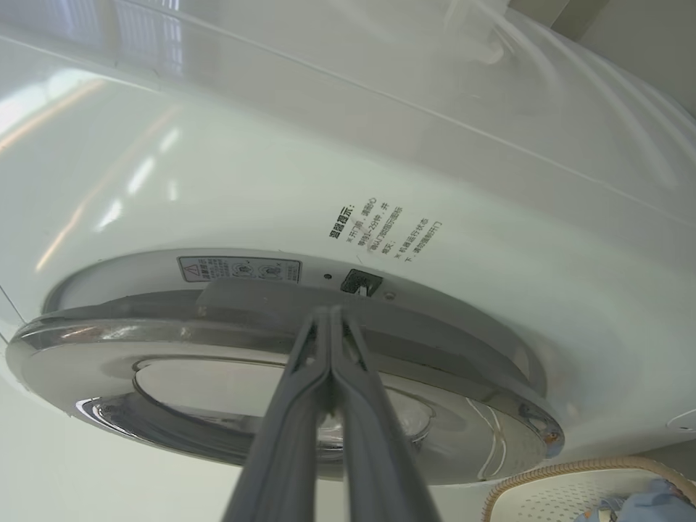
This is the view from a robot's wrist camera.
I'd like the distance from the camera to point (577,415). The estimated depth of point (577,415) from the camera is 30.2 cm.
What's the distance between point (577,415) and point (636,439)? The Euclidean distance from point (577,415) to point (636,439) measures 11.1 cm.
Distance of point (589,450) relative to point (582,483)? Measured in 3D, the distance from point (582,483) to point (589,450) is 9.4 cm.
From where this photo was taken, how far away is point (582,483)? The distance from the camera to point (582,483) comes out to 43.8 cm.
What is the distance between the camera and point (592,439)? Point (592,439) appears at a camera distance of 35.6 cm.
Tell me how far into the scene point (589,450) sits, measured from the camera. The distance from the camera to point (589,450) is 38.3 cm.
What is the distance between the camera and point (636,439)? Point (636,439) is at a depth of 35.1 cm.
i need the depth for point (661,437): Point (661,437) is at a depth of 34.5 cm.
